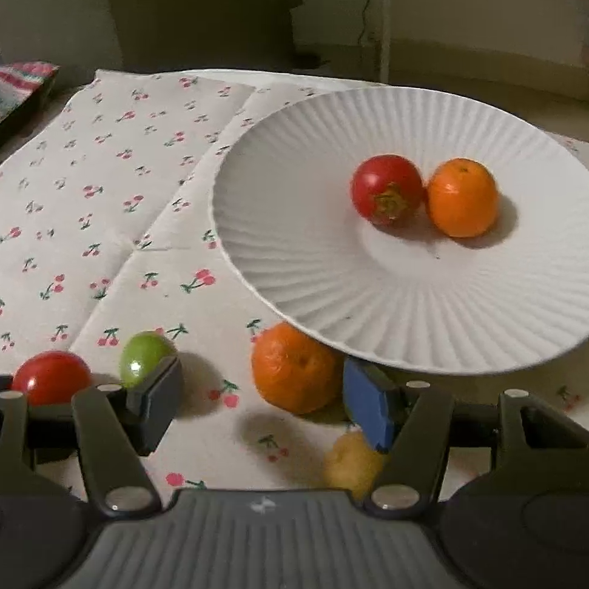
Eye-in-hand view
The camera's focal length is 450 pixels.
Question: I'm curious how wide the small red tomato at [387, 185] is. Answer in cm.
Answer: around 3.7 centimetres

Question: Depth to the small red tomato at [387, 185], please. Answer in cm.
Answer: around 21.4 centimetres

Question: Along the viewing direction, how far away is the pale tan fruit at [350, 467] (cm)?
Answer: around 14.0 centimetres

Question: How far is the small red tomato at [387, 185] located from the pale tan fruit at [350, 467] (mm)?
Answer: around 134 millimetres

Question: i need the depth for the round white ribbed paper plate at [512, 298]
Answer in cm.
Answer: around 17.9 centimetres

